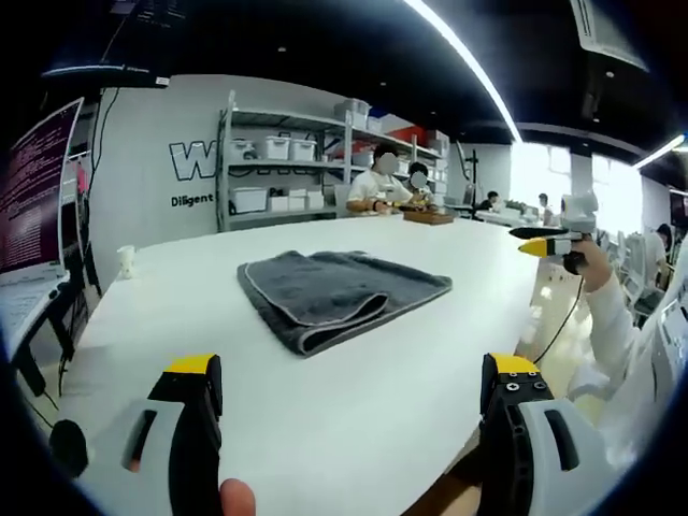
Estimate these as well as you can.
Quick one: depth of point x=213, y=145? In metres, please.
About 2.11m

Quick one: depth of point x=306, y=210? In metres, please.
About 2.65m

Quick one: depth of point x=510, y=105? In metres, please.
About 2.94m

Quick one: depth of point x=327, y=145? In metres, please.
About 3.17m

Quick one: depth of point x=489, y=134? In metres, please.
About 4.44m

